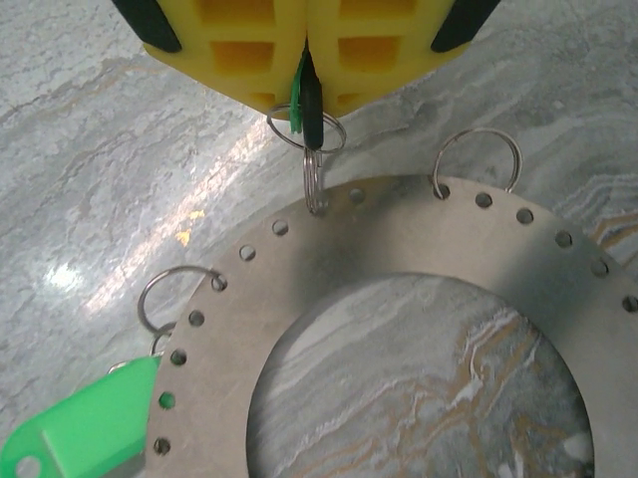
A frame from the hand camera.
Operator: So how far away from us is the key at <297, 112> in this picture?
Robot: approx. 8.2 centimetres
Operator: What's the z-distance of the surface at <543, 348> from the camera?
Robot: approx. 10.3 centimetres
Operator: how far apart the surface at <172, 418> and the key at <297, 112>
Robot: approx. 8.9 centimetres
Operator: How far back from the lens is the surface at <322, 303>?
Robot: approx. 11.1 centimetres
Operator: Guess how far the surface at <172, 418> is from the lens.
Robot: approx. 10.9 centimetres
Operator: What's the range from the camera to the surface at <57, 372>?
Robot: approx. 11.6 centimetres
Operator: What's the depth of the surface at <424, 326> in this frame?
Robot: approx. 10.7 centimetres
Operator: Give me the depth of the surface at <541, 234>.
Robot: approx. 10.7 centimetres
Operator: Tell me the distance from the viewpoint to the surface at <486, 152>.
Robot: approx. 11.2 centimetres
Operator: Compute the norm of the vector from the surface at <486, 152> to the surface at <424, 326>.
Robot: approx. 5.3 centimetres
